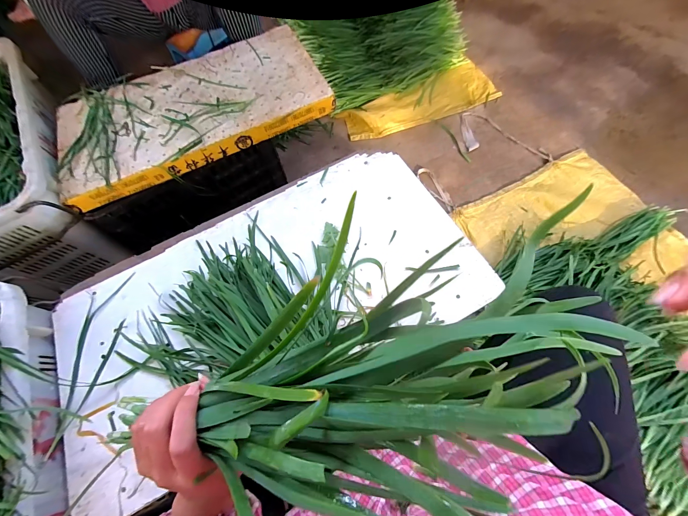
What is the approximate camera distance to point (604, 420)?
0.314m

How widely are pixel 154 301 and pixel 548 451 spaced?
60.5cm

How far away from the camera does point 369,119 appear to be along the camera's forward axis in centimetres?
98.3

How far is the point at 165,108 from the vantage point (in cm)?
69.6

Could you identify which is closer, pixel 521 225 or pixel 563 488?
pixel 563 488

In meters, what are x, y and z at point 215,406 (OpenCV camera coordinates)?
(-0.080, 0.093, 0.182)

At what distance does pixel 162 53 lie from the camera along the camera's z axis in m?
1.117

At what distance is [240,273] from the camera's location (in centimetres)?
52.0

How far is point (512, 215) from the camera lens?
802 millimetres

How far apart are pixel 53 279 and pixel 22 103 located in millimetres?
414

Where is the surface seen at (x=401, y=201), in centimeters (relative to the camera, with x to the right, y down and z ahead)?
(11.2, -11.0, 56.7)

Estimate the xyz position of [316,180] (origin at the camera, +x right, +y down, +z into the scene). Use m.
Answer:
(-0.056, -0.158, 0.593)

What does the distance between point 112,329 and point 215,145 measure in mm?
418

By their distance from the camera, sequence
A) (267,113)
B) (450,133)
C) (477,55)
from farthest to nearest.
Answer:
(477,55), (450,133), (267,113)

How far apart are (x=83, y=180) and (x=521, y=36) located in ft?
4.812

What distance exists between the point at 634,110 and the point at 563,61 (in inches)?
11.51

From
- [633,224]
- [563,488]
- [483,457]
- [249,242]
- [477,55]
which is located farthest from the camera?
[477,55]

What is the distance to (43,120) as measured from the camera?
725mm

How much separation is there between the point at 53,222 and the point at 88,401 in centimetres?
39.9

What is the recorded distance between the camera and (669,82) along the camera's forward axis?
36.73 inches

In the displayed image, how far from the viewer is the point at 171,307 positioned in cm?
50.9

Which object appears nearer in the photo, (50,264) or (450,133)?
(50,264)

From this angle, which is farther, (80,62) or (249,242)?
(80,62)
